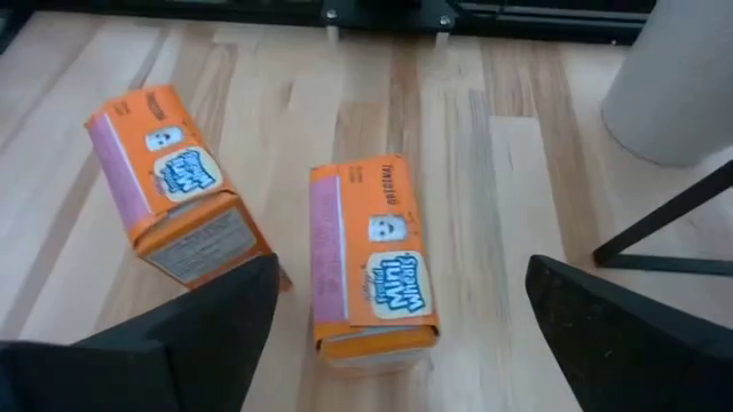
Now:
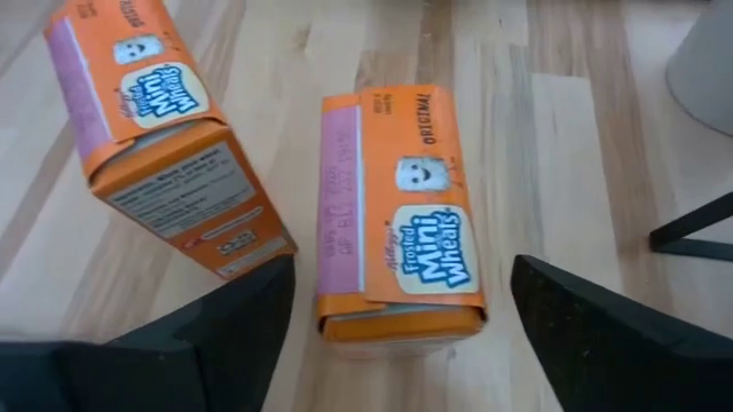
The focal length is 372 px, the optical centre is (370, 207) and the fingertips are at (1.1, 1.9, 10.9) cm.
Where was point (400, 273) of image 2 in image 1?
[374, 303]
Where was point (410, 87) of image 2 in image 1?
[377, 159]
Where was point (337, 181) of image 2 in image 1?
[324, 236]
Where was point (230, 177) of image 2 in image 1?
[238, 232]
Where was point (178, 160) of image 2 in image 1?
[200, 224]
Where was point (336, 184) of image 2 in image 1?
[323, 239]
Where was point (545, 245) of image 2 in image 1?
[506, 265]
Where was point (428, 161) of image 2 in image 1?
[392, 218]
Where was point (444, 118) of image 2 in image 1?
[403, 183]
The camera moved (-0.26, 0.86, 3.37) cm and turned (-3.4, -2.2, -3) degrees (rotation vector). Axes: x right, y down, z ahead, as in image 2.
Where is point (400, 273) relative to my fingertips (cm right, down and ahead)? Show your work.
Match in image 1: (374, 303)
Lens distortion: small
Without the rotation = (374, 303) rotated by (3.4, 2.2, 3) degrees = (384, 280)
Shift in x = 384 - 400 = -16 px
Pixels from centre = 384 - 370 = 14 px
Depth = (focal length * move right - pixels from centre * move ahead) / shift = (372 * (-0.26) - 14 * 3.37) / (-16) = (-96.72 - 47.18) / (-16) = -143.9 / (-16) = 9.0 cm
Right of the camera = (x - centre x) * depth / focal length = (400 - 370) * 9.0 / 372 = 0.7 cm
Down from the camera = (y - centre y) * depth / focal length = (273 - 207) * 9.0 / 372 = 1.6 cm
Offset = (right, down, depth) - fingertips = (0.7, 1.6, 9.0) - (1.1, 1.9, 10.9) = (-0.4, -0.3, -1.9) cm
Between the fingers? yes
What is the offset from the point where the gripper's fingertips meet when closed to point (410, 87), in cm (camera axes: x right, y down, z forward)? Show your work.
Match in image 1: (377, 159)
Lens distortion: small
Without the rotation = (377, 159) rotated by (3.4, 2.2, 3) degrees = (395, 137)
Shift in y = 137 - 87 = 50 px
Pixels from centre = 137 - 207 = -70 px
Depth = (focal length * move down - pixels from centre * move ahead) / shift = (372 * 0.86 - (-70) * 3.37) / 50 = (319.92 - (-235.9)) / 50 = 555.82 / 50 = 11.1 cm
Right of the camera = (x - centre x) * depth / focal length = (410 - 370) * 11.1 / 372 = 1.2 cm
Down from the camera = (y - centre y) * depth / focal length = (87 - 207) * 11.1 / 372 = -3.6 cm
Offset = (right, down, depth) - fingertips = (1.2, -3.6, 11.1) - (1.1, 1.9, 10.9) = (0.1, -5.5, 0.2) cm
Between the fingers? no
